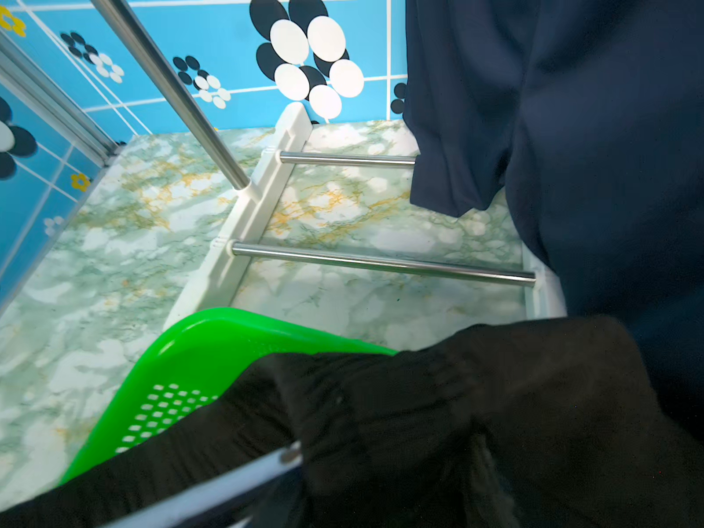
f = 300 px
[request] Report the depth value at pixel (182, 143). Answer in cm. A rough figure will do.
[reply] 61
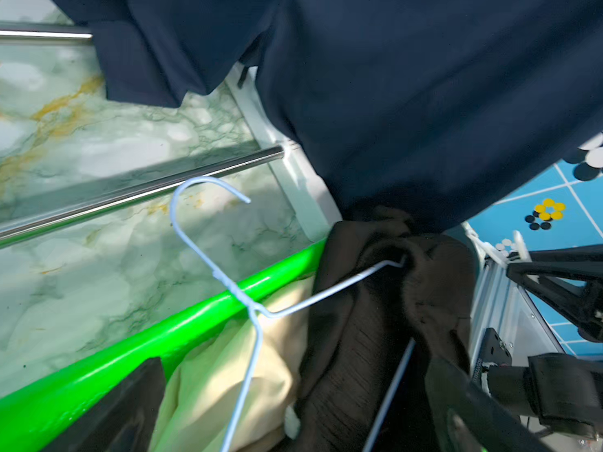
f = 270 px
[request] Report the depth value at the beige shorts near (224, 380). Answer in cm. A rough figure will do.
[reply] 18
